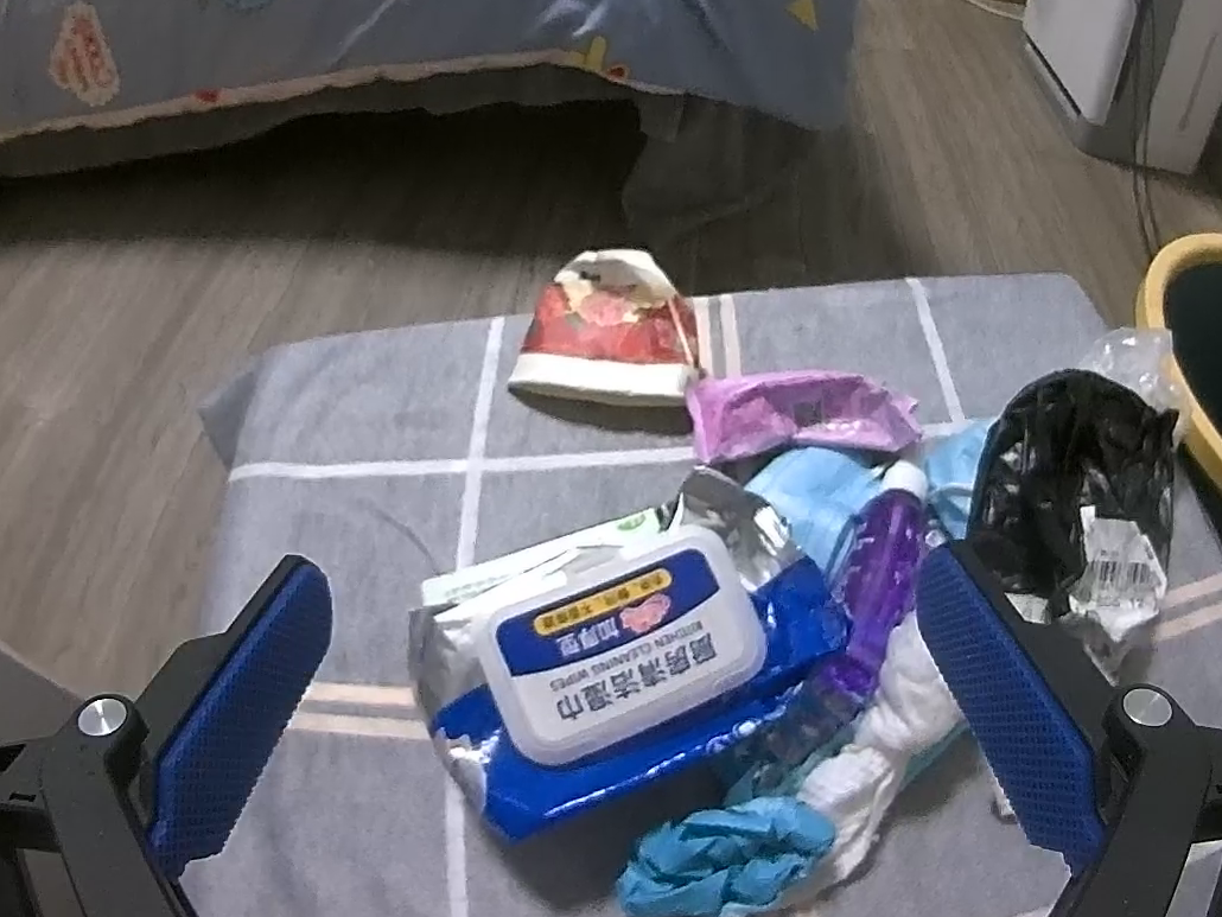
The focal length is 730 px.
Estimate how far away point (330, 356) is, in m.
0.41
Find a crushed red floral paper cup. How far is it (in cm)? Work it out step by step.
Location: (616, 333)
Edges: (533, 320), (697, 332)
Apparent size = √((697 − 533)² + (332 − 320)²) = 164 px
Actual size ≈ 8.9 cm
Depth = focal length × actual size / apparent size = 730 × 8.9 / 164 = 39.6 cm
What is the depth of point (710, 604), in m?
0.25
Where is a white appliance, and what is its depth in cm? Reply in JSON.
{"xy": [1196, 1], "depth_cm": 70.3}
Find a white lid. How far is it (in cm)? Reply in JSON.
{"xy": [907, 478], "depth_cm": 31.6}
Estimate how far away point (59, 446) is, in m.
0.66
